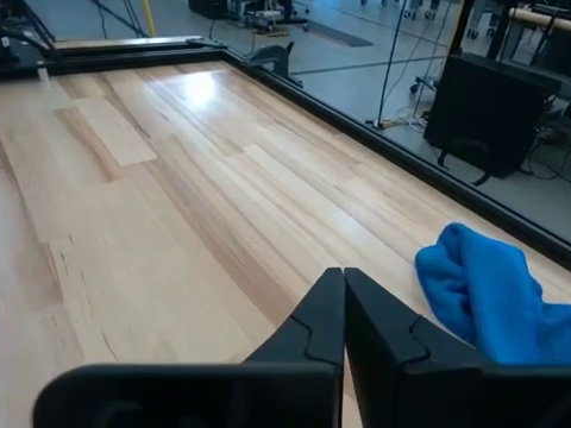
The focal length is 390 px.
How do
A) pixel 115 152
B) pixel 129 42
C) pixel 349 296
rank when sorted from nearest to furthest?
pixel 349 296, pixel 115 152, pixel 129 42

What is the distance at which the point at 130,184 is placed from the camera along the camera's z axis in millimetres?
407

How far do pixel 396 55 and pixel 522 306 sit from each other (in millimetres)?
4380

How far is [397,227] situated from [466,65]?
2.215 meters

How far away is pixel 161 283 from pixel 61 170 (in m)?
0.203

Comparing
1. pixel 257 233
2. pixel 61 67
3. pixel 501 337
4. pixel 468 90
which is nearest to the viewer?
pixel 501 337

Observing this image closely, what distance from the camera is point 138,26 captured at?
3.886 m

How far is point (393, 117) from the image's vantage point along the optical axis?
283.0cm

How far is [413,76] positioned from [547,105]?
1.739 metres

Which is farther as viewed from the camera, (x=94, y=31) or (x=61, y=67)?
(x=94, y=31)

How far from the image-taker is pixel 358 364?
0.083 metres

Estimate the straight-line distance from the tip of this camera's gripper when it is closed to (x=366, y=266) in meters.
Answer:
0.243

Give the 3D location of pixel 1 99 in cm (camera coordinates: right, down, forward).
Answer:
(-38.0, -15.4, 53.8)

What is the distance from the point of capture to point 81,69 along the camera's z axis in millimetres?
644

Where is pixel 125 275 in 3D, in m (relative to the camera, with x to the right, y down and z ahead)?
(-0.125, 0.048, 0.310)

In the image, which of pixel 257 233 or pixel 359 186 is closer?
pixel 257 233

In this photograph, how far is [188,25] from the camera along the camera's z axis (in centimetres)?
429.7

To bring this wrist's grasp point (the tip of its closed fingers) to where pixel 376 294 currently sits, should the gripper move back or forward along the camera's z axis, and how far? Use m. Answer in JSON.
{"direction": "back", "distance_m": 0.024}

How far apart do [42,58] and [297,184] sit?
1.549ft

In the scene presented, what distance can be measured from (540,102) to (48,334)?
7.868ft

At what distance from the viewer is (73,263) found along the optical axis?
31.6cm

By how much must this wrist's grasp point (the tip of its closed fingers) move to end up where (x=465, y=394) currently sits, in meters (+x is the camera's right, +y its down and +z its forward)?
(0.002, 0.000, -0.068)

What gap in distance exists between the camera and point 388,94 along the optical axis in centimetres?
322.3

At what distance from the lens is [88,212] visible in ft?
1.202

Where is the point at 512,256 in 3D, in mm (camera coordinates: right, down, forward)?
(183, 34, 296)

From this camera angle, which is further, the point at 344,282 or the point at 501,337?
the point at 501,337

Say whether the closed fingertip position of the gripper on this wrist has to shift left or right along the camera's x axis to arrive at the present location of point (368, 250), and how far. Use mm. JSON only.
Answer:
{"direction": "right", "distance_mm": 61}
